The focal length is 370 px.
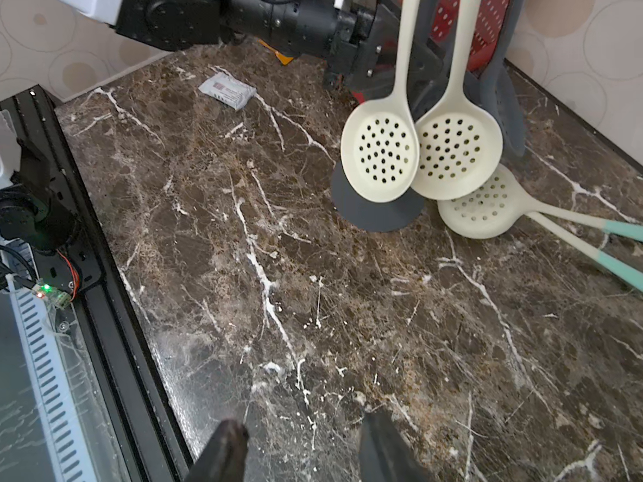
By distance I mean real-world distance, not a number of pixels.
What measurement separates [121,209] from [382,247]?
385mm

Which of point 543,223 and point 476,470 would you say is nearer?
point 476,470

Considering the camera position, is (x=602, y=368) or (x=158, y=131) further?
(x=158, y=131)

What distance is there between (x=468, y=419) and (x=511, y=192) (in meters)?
0.259

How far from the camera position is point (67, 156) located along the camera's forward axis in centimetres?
56.5

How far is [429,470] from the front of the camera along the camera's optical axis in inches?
15.85

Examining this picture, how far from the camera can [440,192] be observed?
34.2 centimetres

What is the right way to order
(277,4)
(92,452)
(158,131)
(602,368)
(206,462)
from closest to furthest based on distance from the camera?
(206,462)
(277,4)
(92,452)
(602,368)
(158,131)

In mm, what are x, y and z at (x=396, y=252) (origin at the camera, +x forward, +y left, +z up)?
(503, -101, -14)

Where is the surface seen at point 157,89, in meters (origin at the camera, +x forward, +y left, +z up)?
(0.626, 0.293, 0.252)

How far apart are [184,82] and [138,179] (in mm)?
199

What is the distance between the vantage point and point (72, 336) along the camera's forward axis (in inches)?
17.72

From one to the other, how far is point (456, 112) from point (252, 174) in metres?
0.331

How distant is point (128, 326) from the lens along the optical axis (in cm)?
46.0

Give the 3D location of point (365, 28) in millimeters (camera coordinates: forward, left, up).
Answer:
(298, -36, 164)

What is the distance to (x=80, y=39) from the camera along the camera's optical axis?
2.024 feet

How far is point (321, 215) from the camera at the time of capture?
0.525 m

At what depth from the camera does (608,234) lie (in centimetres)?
51.6

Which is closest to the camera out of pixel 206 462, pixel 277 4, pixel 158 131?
pixel 206 462

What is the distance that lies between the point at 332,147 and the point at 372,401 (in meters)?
0.344

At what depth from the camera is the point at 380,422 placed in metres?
0.093

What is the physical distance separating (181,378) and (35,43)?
1.909 feet

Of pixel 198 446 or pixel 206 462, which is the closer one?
pixel 206 462
